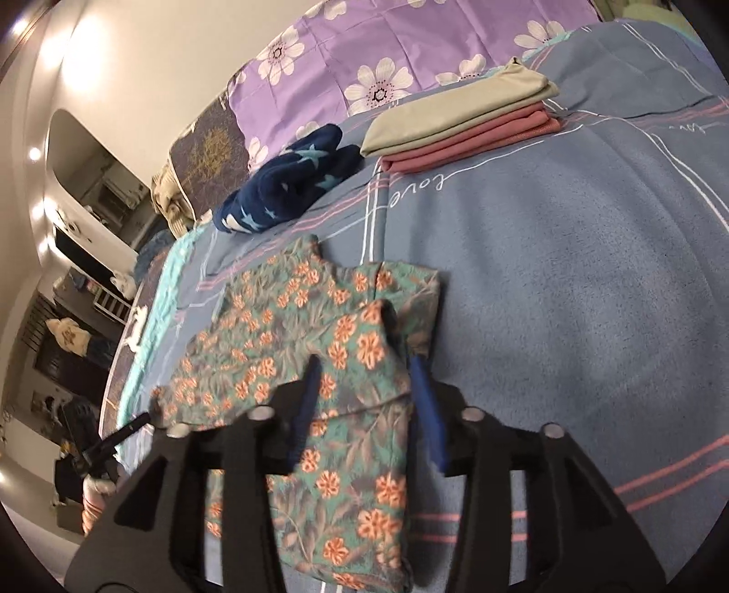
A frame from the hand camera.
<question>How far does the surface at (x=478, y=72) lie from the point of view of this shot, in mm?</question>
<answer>Around 574 millimetres</answer>
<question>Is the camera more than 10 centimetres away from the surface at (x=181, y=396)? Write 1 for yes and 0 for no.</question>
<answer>1</answer>
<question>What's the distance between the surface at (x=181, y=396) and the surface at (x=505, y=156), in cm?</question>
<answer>Around 49.1 centimetres</answer>
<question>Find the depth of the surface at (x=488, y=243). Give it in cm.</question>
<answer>Around 18.5 centimetres</answer>
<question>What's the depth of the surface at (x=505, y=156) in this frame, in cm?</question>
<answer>Around 22.0 centimetres</answer>
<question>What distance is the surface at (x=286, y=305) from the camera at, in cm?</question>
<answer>Around 28.9 centimetres</answer>
